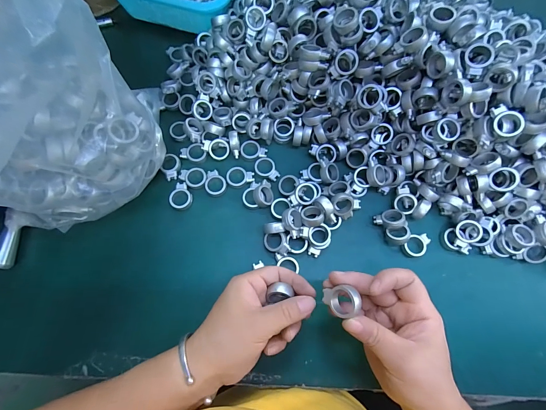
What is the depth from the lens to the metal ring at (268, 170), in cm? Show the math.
Edge pixels: (255, 172), (278, 172)
True size across the line of sight: about 2.9 cm
Size in the image = 278 - 255 = 23 px
Focal length: about 280 px
Distance from the camera = focal length * true size / size in the image = 280 * 2.9 / 23 = 35.3 cm
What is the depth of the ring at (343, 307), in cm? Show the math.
Edge pixels: (322, 301), (361, 301)
True size across the line of sight: about 3.3 cm
Size in the image = 361 - 322 = 39 px
Distance from the camera = focal length * true size / size in the image = 280 * 3.3 / 39 = 23.7 cm
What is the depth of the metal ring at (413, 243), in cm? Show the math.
Edge pixels: (401, 245), (427, 245)
True size across the line of sight: about 3.1 cm
Size in the image = 427 - 401 = 26 px
Distance from the camera = focal length * true size / size in the image = 280 * 3.1 / 26 = 33.4 cm
